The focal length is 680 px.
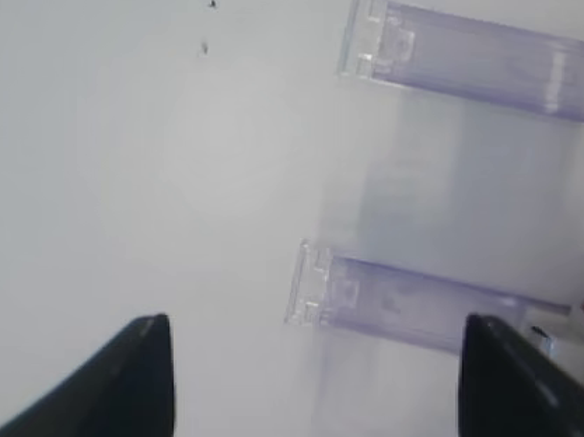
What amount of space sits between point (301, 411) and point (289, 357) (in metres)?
0.026

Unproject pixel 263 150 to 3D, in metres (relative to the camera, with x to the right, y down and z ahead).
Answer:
(-0.013, -0.031, 0.316)

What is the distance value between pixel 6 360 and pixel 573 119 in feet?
0.948

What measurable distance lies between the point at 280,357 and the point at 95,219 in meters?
0.109

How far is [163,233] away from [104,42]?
9.2 centimetres

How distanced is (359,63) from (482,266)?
0.357 feet

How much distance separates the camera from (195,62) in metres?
0.313

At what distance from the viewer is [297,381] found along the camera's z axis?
1.083ft

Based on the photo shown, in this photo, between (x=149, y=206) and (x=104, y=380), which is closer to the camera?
(x=104, y=380)

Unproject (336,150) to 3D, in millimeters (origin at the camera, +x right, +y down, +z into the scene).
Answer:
(21, -31, 313)

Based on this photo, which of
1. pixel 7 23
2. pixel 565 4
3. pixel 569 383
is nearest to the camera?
pixel 569 383

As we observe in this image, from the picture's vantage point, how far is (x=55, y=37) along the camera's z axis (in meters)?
0.318

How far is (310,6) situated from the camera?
1.001ft

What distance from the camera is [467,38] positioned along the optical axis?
0.301 meters

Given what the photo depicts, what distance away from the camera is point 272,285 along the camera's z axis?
32.4cm

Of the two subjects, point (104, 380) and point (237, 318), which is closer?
point (104, 380)

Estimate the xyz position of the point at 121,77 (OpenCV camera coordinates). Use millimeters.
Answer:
(-79, -65, 318)

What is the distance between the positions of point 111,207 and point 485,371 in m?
0.252

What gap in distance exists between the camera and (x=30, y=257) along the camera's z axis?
334mm

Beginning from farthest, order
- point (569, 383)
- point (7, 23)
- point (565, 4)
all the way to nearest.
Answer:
point (7, 23)
point (565, 4)
point (569, 383)

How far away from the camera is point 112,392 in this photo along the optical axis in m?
0.092

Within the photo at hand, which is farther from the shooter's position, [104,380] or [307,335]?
[307,335]

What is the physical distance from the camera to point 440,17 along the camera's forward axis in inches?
11.83
